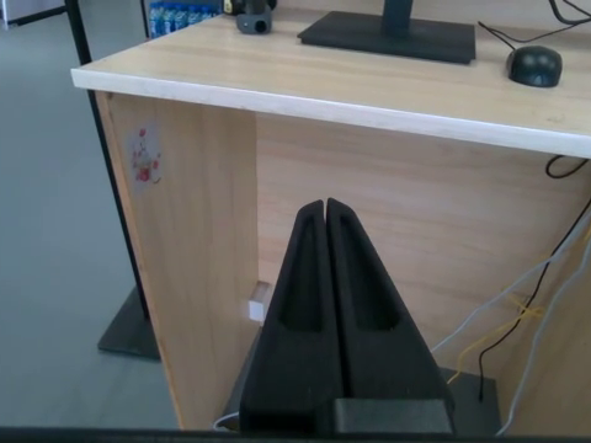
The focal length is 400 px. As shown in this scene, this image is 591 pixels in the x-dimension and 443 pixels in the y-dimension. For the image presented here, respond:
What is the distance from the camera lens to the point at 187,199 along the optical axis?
648mm

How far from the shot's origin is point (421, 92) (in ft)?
1.222

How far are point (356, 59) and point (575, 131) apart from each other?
0.229m

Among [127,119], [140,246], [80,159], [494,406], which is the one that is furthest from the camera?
[80,159]

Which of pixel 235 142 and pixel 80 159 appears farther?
pixel 80 159

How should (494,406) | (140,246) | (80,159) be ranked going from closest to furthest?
(140,246), (494,406), (80,159)

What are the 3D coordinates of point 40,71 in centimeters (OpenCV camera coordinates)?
(-187.3, -109.6, 291.9)

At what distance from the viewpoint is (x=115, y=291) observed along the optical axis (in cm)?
142.0

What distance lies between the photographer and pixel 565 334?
0.894m

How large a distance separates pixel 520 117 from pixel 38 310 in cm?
155.0

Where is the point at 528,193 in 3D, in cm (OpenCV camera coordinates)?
(51.3, -6.1, 87.6)

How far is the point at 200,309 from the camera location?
0.794m

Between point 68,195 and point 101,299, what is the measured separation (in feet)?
2.238

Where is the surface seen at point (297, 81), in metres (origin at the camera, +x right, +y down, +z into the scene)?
(0.002, -0.134, 0.386)

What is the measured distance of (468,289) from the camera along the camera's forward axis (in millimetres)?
1075

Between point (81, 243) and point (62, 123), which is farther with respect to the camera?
point (62, 123)

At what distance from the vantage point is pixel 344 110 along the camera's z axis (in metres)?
0.348

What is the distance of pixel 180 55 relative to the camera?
441mm

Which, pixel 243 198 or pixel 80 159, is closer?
pixel 243 198

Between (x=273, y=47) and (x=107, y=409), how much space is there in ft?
3.646

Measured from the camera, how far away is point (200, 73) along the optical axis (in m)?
0.396

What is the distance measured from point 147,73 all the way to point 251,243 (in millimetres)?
709

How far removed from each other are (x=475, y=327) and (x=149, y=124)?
1.051m
